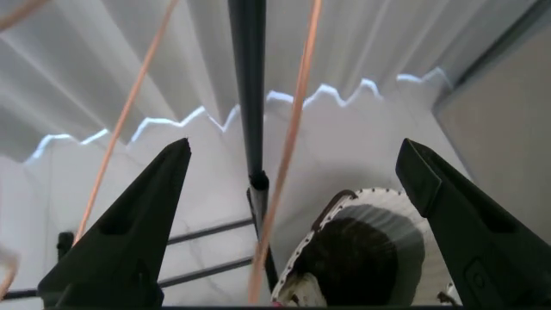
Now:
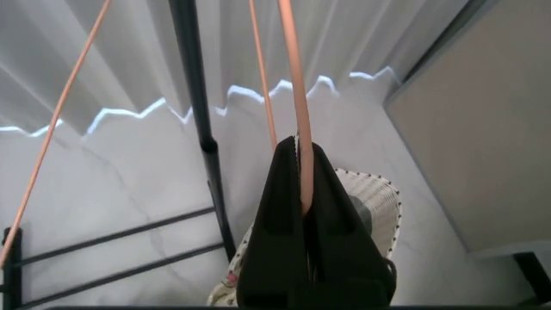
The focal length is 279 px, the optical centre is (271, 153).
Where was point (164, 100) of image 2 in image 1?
[203, 108]
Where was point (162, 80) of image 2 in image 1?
[202, 90]
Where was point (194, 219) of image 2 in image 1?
[232, 230]
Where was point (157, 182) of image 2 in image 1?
[197, 191]
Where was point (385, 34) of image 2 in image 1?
[438, 34]
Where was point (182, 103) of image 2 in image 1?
[221, 112]
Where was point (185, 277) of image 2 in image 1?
[223, 290]
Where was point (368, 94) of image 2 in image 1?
[416, 98]
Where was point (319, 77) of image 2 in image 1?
[362, 81]
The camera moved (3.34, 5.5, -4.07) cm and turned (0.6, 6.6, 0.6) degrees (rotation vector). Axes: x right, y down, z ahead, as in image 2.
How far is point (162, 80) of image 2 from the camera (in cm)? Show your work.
Match in image 1: (202, 90)
Lens distortion: small
With the camera's turn undone = (202, 90) rotated by (-0.6, -6.6, -0.6) degrees = (166, 92)
Disparity in y = 92 - 80 = 12 px
Pixels from centre = 92 - 153 = -61 px
Depth = (focal length · move down - pixels from centre · move ahead) / disparity = (279 · 5.5 - (-61) · (-4.07)) / 12 = (1534.5 - 248.27) / 12 = 1286.23 / 12 = 107.2 cm
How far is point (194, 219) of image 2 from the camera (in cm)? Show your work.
Match in image 1: (232, 230)
Lens distortion: small
With the camera's turn undone = (232, 230) rotated by (-0.6, -6.6, -0.6) degrees = (199, 236)
Disparity in y = 236 - 219 = 17 px
Pixels from centre = 236 - 153 = 83 px
Depth = (focal length · move down - pixels from centre · move ahead) / disparity = (279 · 5.5 - 83 · (-4.07)) / 17 = (1534.5 - (-337.81)) / 17 = 1872.31 / 17 = 110.1 cm
